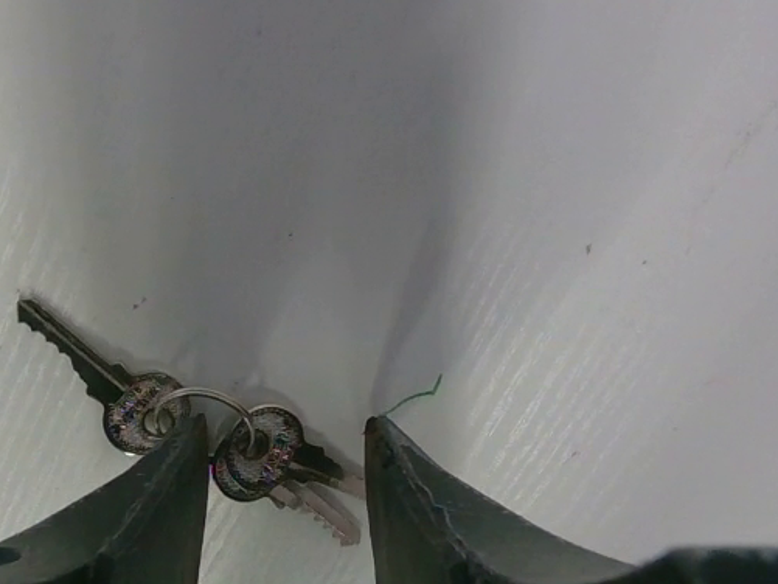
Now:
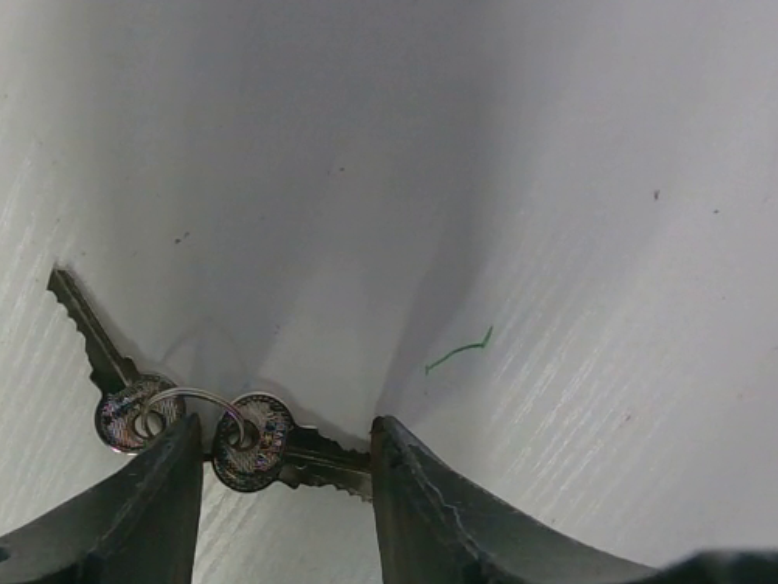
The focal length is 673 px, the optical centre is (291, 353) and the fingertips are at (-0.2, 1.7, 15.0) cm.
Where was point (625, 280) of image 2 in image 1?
[564, 327]
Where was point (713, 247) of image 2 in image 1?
[644, 295]
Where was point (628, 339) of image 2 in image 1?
[569, 381]
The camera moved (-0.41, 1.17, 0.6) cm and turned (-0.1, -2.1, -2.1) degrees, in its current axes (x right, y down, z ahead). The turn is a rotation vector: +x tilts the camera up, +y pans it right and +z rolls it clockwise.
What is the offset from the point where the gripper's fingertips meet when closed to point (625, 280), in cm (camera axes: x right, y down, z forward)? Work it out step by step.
Same point in image 1: (564, 327)
Lens distortion: small
Corrected for the turn = (564, 327) rotated by (0.1, 2.1, 2.1) degrees = (594, 336)
Shift in y = 336 - 280 = 56 px
Pixels from centre = 336 - 353 = -17 px
Depth = (focal length * move down - pixels from centre * move ahead) / shift = (673 * 1.17 - (-17) * 0.6) / 56 = (787.41 - (-10.2)) / 56 = 797.61 / 56 = 14.2 cm
Right of the camera = (x - centre x) * depth / focal length = (625 - 291) * 14.2 / 673 = 7.0 cm
Down from the camera = (y - centre y) * depth / focal length = (280 - 353) * 14.2 / 673 = -1.5 cm
From the fingertips = (right, down, depth) - fingertips = (7.0, -1.5, 14.2) - (-0.2, 1.7, 15.0) = (7.2, -3.2, -0.8) cm
Between the fingers? no
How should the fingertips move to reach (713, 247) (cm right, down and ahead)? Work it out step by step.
Same point in image 1: (644, 295)
Lens distortion: small
Corrected for the turn = (644, 295) rotated by (0.1, 2.1, 2.1) degrees = (678, 306)
Shift in y = 306 - 247 = 59 px
Pixels from centre = 306 - 353 = -47 px
Depth = (focal length * move down - pixels from centre * move ahead) / shift = (673 * 1.17 - (-47) * 0.6) / 59 = (787.41 - (-28.2)) / 59 = 815.61 / 59 = 13.8 cm
Right of the camera = (x - centre x) * depth / focal length = (713 - 291) * 13.8 / 673 = 8.7 cm
Down from the camera = (y - centre y) * depth / focal length = (247 - 353) * 13.8 / 673 = -2.2 cm
From the fingertips = (right, down, depth) - fingertips = (8.7, -2.2, 13.8) - (-0.2, 1.7, 15.0) = (8.9, -3.9, -1.2) cm
Between the fingers? no
